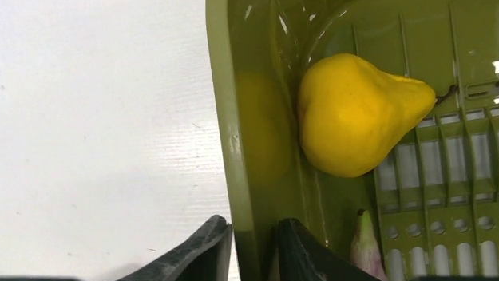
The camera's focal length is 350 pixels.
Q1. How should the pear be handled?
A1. Gently, to avoid bruising it

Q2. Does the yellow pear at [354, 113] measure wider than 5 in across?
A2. No

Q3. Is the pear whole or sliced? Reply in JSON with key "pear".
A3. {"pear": "whole"}

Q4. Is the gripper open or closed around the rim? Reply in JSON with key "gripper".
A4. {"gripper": "closed"}

